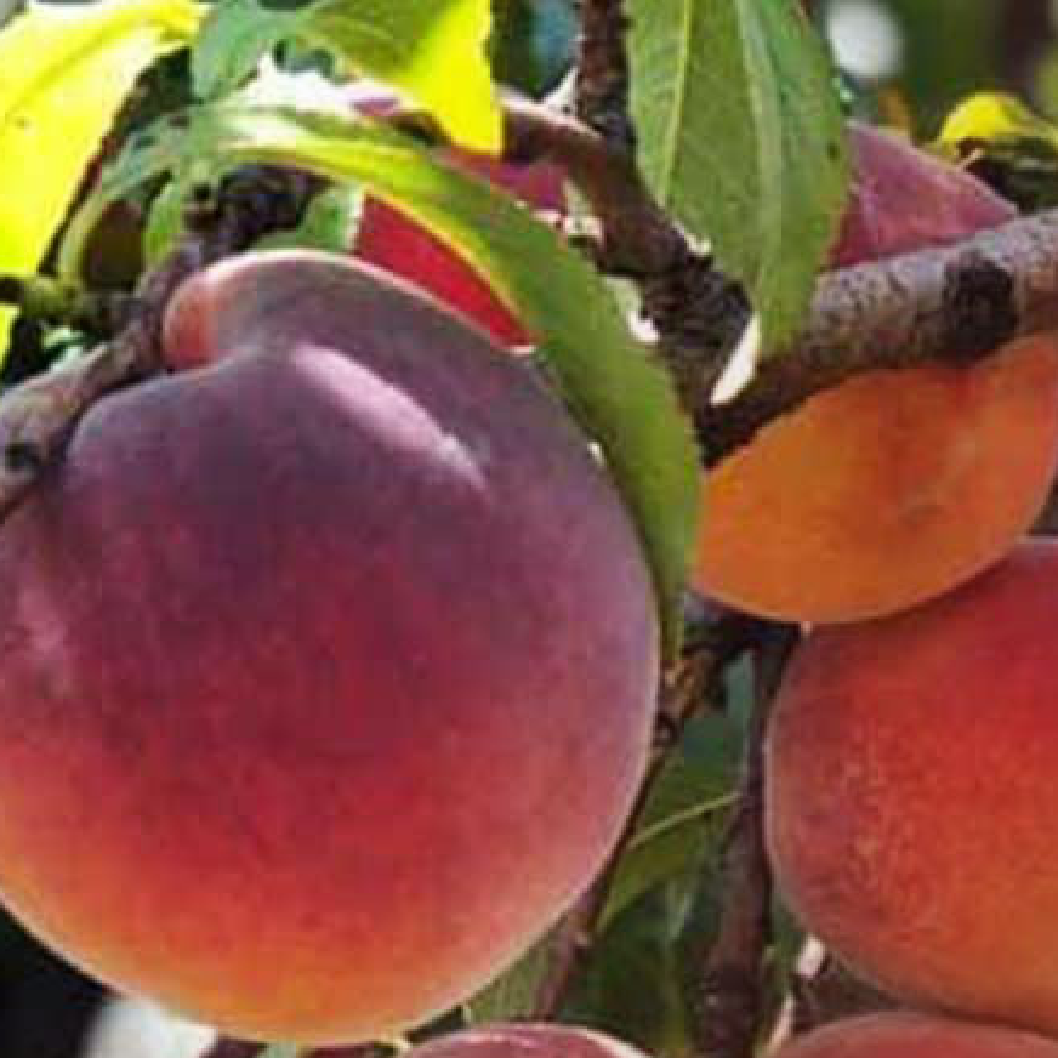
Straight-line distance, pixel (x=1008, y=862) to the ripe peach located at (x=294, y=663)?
~0.181 m
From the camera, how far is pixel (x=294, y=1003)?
~0.734 m
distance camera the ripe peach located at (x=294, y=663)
~0.709 m
